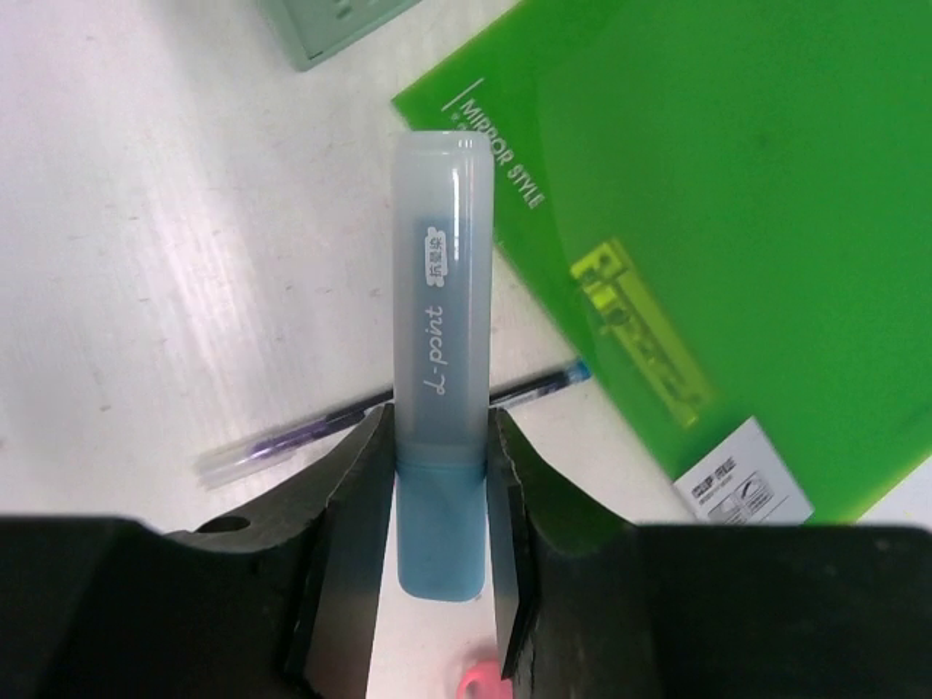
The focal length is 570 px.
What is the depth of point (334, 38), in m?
0.23
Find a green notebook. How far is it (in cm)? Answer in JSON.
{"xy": [714, 190], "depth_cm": 26.6}
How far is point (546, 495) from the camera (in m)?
0.09
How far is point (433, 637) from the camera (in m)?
0.30
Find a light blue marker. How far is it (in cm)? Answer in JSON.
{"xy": [444, 168], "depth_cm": 12.1}
